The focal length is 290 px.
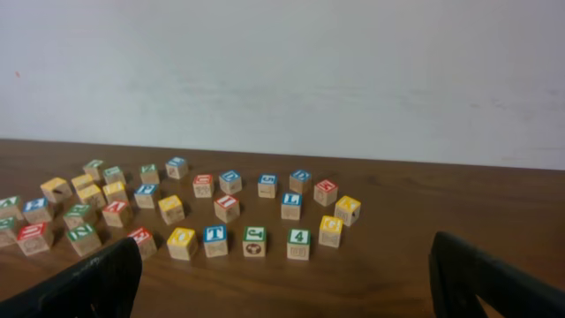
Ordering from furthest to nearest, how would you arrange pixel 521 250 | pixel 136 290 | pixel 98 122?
1. pixel 98 122
2. pixel 521 250
3. pixel 136 290

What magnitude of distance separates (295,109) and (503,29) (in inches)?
15.16

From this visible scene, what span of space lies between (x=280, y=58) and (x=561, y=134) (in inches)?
22.41

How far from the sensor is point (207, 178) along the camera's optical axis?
516mm

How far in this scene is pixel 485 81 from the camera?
52.5cm

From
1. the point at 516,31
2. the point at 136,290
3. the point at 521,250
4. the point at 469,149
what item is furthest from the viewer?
the point at 469,149

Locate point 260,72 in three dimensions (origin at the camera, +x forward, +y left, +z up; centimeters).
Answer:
(56.9, 3.7, 16.8)

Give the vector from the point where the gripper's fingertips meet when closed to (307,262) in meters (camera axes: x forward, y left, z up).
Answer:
(0.300, -0.039, -0.110)

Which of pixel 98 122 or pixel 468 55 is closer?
pixel 468 55

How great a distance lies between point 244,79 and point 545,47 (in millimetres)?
536

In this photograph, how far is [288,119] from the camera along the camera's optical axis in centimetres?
61.1

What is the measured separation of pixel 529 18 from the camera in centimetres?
47.0

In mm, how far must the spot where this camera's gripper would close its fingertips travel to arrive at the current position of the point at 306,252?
312

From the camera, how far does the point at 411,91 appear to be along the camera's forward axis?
1.805ft

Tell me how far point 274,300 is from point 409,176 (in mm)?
375

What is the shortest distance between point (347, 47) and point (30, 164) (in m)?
0.710

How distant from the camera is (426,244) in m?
0.420

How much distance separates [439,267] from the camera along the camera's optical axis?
0.294 feet

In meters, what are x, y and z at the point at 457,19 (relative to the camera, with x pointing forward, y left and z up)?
(0.483, -0.303, 0.234)

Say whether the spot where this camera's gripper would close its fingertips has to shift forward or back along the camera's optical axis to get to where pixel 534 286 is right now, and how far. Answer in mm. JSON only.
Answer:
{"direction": "back", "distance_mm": 35}

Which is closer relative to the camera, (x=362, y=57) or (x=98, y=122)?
(x=362, y=57)

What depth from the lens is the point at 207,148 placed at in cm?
67.2

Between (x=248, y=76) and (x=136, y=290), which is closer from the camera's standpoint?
(x=136, y=290)

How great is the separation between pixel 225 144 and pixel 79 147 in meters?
0.364

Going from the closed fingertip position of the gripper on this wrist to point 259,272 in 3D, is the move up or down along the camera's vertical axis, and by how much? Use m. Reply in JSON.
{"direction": "down", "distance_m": 0.118}

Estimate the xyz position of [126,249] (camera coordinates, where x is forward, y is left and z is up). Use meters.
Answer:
(0.086, 0.046, -0.028)

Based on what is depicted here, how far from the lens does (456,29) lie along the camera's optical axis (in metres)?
0.490
